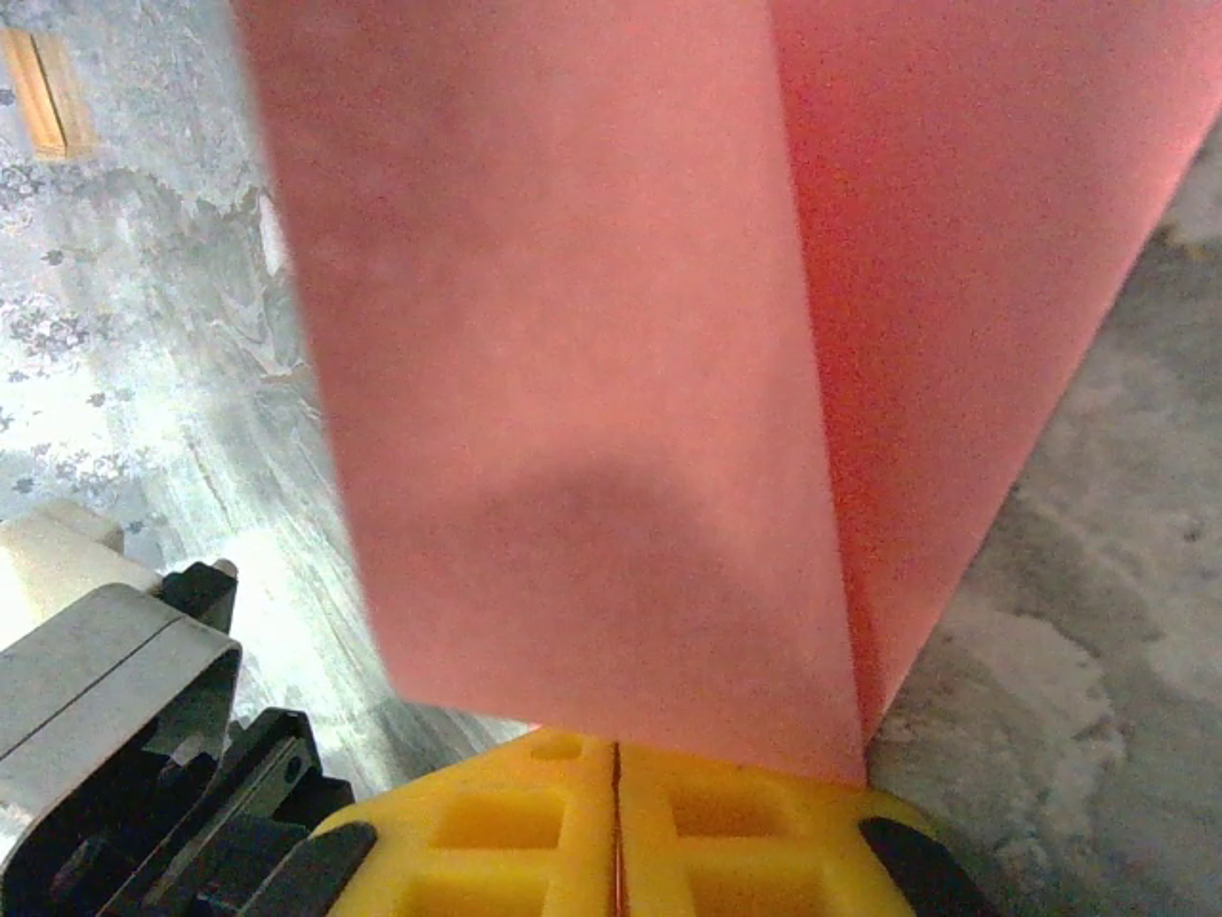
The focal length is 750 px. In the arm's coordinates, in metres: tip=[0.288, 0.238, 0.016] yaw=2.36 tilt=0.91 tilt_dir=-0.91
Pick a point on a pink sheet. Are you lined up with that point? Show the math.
Pink sheet: pixel (554, 230)
Spot straight below the gripper: (648, 726)
Gap right in the image ≈ 0.003 m
Gap up in the image ≈ 0.062 m
Image right, in the arm's axes = (cos(yaw), sin(yaw)) = (cos(2.36), sin(2.36)) = (-0.710, 0.704)
Image up, in the arm's axes = (-sin(yaw), cos(yaw)) = (-0.704, -0.710)
Move = gap right * image right + gap up * image up = 0.003 * (-0.710, 0.704) + 0.062 * (-0.704, -0.710) = (-0.046, -0.042) m
Target = tip + move = (0.288, 0.238) + (-0.046, -0.042) = (0.242, 0.196) m
Length of the move = sqrt((-0.046)^2 + (-0.042)^2) = 0.062 m
Lined up (within 0.02 m)? 0.062 >= 0.02, so no
